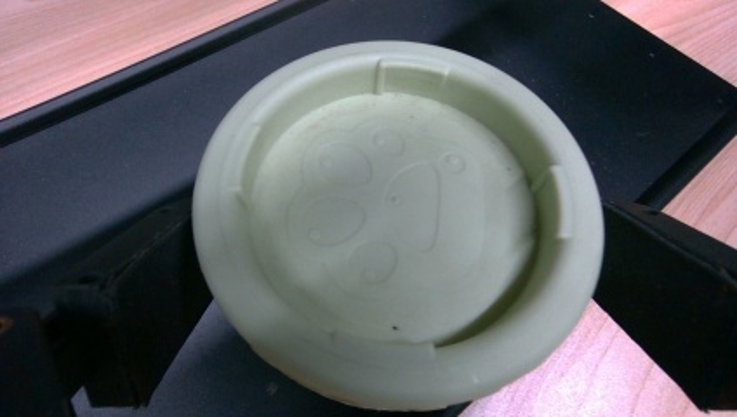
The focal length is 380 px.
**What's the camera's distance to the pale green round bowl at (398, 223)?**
7.3 centimetres

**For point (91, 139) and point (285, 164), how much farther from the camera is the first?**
8.6 centimetres

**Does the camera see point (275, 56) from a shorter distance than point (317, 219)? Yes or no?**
No

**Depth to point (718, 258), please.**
6.2 centimetres

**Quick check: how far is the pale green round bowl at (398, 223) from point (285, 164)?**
2.7 centimetres

